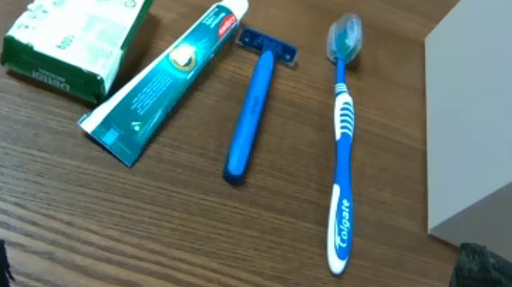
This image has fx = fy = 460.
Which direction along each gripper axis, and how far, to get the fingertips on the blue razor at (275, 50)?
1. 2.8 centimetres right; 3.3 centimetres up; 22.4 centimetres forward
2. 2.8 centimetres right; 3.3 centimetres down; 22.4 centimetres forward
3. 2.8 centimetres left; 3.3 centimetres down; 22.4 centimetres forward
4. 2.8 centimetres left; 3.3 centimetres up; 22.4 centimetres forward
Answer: 2
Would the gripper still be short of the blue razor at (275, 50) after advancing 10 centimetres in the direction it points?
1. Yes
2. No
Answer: 1
